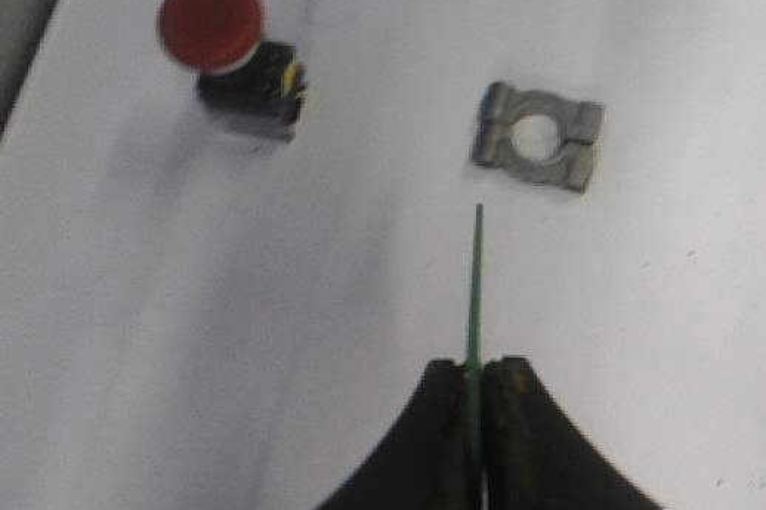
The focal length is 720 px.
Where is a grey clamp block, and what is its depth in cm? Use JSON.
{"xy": [567, 169], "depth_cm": 31.2}
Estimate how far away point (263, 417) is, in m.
0.301
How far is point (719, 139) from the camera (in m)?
0.325
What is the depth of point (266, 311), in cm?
31.1
